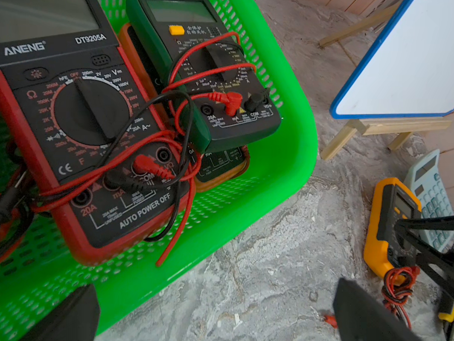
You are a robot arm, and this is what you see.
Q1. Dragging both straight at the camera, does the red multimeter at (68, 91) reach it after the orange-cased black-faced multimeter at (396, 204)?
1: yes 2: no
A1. 2

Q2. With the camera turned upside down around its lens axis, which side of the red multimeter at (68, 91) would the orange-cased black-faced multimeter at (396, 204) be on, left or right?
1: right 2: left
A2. 2

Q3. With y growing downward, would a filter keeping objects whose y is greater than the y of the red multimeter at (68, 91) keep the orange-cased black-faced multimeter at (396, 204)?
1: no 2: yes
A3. 2

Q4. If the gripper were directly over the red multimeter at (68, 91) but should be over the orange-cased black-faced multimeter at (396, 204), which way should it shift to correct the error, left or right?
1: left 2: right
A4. 2

